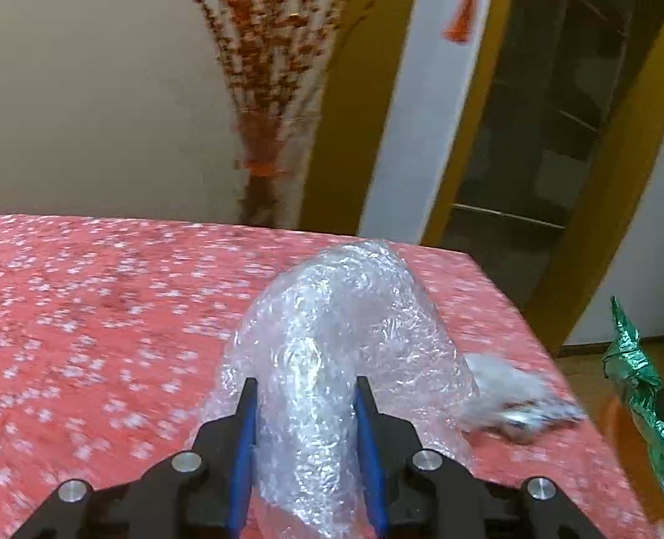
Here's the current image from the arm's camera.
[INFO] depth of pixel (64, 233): 37.6 cm
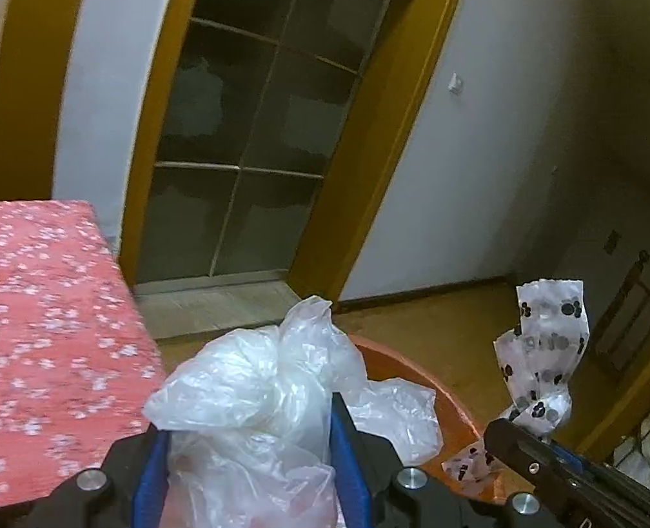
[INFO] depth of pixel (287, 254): 191.2 cm
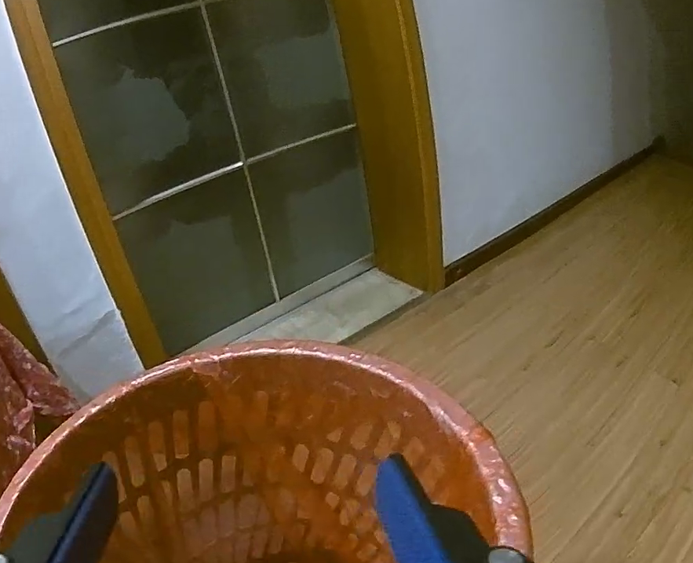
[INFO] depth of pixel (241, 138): 137.9 cm
